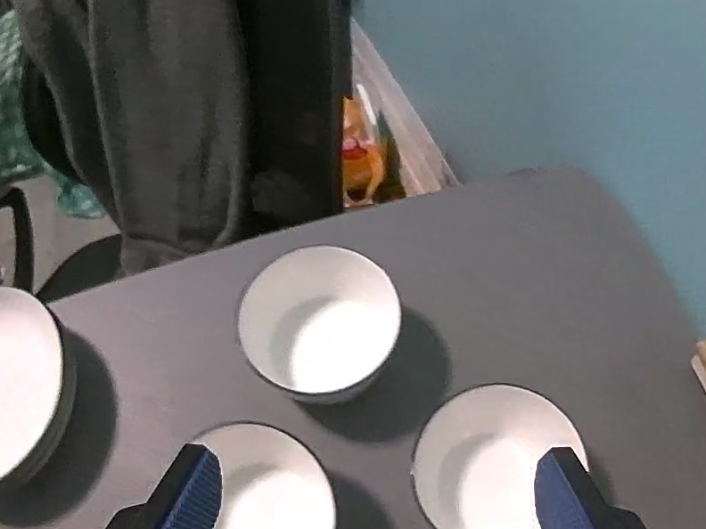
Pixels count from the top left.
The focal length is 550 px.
[request] Is the small bowl near (320,317) narrow enough for the jaws at an opening of 5 centimetres? (Y/N)
[reply] N
[request] Given that the small bowl near (320,317) won't move, must the white bowl near (479,454) go left or right to reach it?
[reply] left
[request] For a robot that picked up the dark grey garment near (132,32), which way would it carry it to reach the small bowl near (320,317), left or right in the frame?
[reply] right
[request] Compared with the dark grey garment near (132,32), is the small bowl near (320,317) down or up in the picture?
[reply] down
[request] Vertical direction only, in the image: which way is the small bowl near (320,317) from the white bowl near (479,454), up or down?
[reply] up
